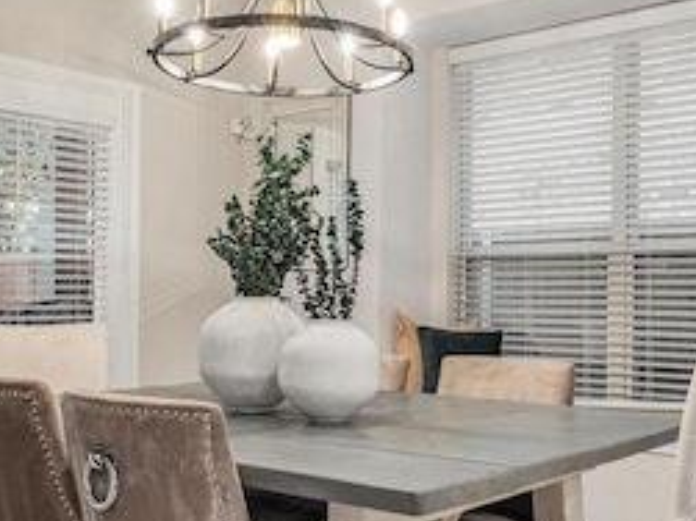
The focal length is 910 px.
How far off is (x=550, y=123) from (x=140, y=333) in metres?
2.23

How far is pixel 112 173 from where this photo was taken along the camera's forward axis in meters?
4.44

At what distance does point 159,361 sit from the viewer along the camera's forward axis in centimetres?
463

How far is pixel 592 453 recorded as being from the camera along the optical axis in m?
1.75

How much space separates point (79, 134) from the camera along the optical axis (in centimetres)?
433

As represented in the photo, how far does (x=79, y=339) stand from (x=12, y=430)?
1.20m

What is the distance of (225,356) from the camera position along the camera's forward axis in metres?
2.35

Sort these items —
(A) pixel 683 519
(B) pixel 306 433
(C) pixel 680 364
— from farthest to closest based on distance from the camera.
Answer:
(C) pixel 680 364, (B) pixel 306 433, (A) pixel 683 519

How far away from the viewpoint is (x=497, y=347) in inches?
153

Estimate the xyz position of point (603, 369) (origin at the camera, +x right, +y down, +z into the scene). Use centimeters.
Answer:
(117, 50, 410)

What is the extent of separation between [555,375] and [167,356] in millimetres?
2434

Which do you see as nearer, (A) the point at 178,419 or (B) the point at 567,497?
(A) the point at 178,419

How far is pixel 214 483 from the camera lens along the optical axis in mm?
1509

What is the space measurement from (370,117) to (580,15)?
108 cm

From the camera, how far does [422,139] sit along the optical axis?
4.65 m

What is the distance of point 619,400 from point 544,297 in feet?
1.98

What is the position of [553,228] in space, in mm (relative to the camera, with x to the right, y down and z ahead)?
(974, -147, 4249)

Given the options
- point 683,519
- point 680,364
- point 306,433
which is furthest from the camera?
point 680,364

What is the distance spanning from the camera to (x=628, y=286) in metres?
4.01

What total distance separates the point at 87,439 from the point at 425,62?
3446mm

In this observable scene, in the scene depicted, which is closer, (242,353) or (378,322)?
(242,353)

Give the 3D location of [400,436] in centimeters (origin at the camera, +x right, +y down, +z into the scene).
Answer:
(12, 39, 197)

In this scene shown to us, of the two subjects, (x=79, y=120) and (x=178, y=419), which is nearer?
(x=178, y=419)
